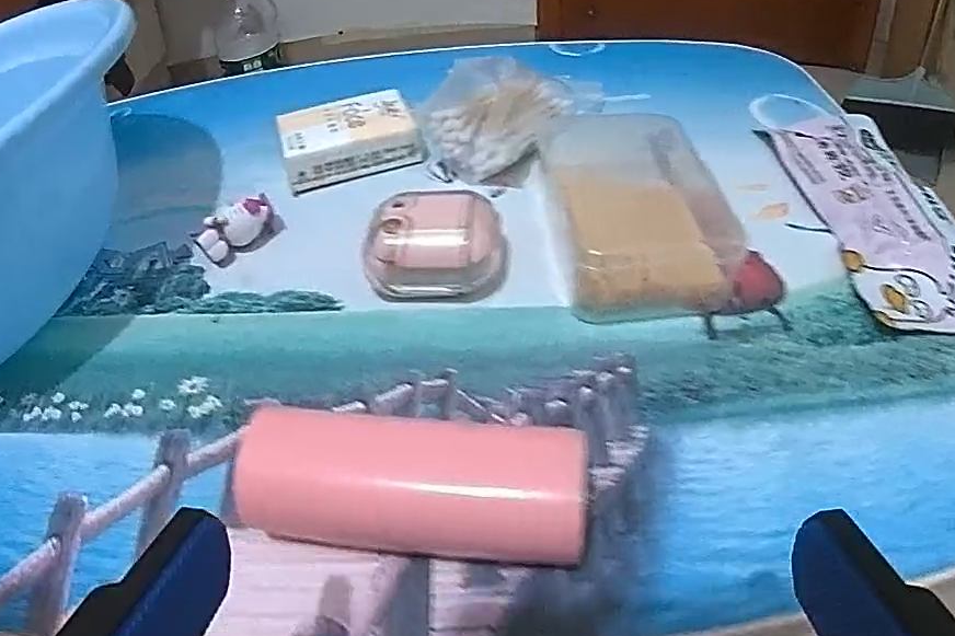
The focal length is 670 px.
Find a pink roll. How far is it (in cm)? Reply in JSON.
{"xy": [413, 485], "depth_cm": 15.4}
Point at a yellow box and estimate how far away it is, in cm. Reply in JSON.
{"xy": [351, 137], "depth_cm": 28.2}
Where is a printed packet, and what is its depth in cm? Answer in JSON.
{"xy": [882, 217], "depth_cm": 25.1}
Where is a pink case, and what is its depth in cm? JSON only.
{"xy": [435, 246], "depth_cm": 22.2}
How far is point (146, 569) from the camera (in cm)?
7.9
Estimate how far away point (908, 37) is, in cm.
133.3
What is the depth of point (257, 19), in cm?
143.5
